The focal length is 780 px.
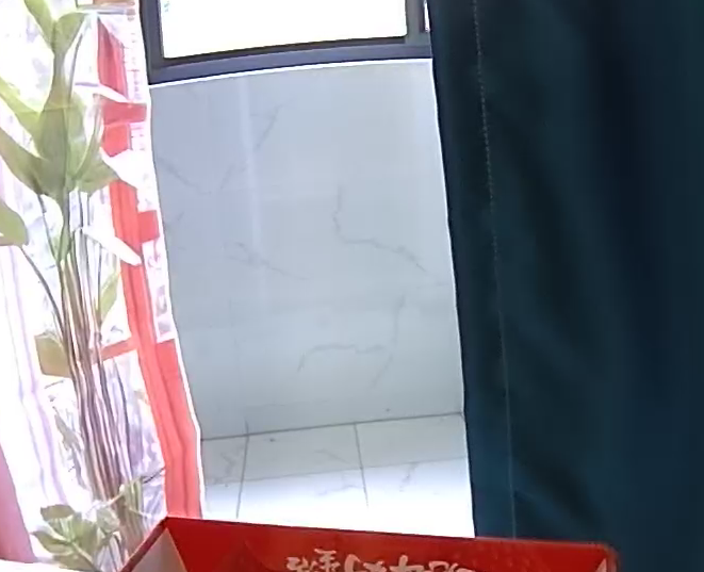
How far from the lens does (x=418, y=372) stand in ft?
7.306

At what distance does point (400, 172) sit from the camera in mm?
2112

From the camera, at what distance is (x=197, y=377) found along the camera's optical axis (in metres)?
2.231

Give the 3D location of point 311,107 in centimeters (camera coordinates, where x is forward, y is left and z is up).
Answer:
(207.0, 10.9, 47.7)

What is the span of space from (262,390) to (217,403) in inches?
5.35

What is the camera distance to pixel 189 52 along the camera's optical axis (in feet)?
7.058

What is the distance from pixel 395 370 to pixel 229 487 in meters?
0.583

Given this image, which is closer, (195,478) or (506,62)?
(506,62)

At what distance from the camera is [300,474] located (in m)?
1.967

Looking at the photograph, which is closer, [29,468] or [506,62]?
[506,62]

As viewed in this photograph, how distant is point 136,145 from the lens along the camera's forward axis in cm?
108.4

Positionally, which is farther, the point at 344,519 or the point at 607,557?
the point at 344,519

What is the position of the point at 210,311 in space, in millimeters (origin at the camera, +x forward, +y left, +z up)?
(2190, 391, -63)

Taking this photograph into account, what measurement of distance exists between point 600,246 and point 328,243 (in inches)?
65.10

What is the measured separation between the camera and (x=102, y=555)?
0.978 metres

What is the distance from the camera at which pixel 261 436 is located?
2244 mm

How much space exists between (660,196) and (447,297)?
1.701 m

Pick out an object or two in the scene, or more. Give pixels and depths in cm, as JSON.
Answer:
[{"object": "teal curtain", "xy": [665, 162], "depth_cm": 47.5}]
